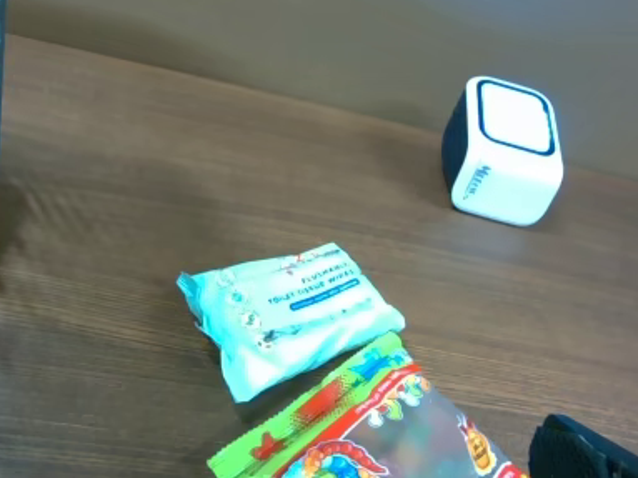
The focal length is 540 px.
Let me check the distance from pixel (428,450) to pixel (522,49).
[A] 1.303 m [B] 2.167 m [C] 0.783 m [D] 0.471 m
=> [D] 0.471 m
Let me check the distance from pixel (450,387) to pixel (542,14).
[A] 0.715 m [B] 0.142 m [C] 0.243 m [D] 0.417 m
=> [D] 0.417 m
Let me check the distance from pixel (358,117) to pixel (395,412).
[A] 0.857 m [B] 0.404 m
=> [B] 0.404 m
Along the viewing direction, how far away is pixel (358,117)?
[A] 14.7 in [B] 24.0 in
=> [B] 24.0 in
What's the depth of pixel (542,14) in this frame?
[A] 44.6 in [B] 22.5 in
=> [B] 22.5 in
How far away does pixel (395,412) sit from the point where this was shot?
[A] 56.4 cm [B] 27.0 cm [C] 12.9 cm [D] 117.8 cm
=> [B] 27.0 cm
